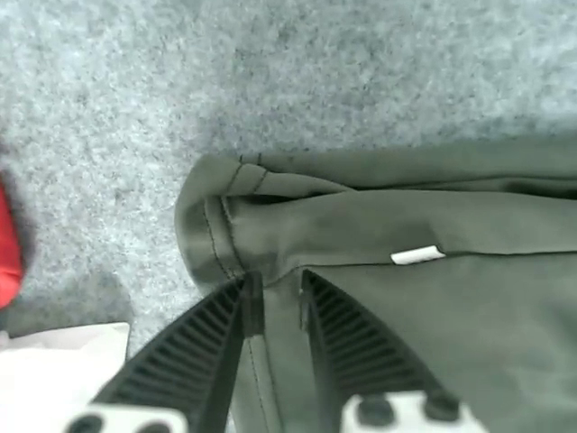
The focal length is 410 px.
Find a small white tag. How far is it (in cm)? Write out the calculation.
Pixel: (416, 256)
Edge pixels: (392, 260), (438, 251)
Span in pixels = sqrt((438 - 392)**2 + (260 - 251)**2) = 47 px
Actual span ~ 1.6 cm
Distance from the camera = focal length * actual span / span in pixels = 410 * 1.6 / 47 = 14.0 cm
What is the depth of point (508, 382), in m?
0.15
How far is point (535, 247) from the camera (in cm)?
13.9
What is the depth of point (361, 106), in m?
0.15
